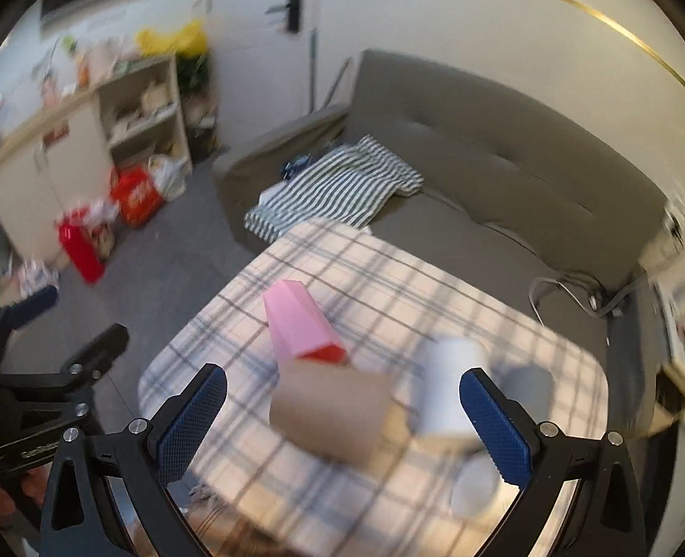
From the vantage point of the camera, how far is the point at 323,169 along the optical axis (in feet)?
2.67

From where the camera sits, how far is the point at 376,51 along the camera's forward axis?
737 mm

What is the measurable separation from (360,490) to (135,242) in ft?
4.68

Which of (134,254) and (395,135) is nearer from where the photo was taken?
(395,135)

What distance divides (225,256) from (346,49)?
3.238 feet

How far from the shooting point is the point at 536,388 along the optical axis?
21.9cm

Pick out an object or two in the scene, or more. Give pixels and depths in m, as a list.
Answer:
- soft plaid cloth [377, 275]: 0.384 m

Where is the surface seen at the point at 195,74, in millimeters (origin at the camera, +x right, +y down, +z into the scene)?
(-870, -1213, 1157)

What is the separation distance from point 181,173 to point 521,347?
1.75 meters

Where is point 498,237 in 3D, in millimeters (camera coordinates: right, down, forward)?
(502, -136, 798)

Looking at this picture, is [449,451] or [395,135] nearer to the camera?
[449,451]

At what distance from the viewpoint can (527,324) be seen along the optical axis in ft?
1.14

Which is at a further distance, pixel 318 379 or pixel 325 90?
pixel 325 90

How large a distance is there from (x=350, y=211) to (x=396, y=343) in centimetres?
51.0

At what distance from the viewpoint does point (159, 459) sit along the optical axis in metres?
0.05

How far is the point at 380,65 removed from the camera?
2.496ft

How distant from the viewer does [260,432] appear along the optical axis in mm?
240

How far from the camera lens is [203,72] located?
1.23 m
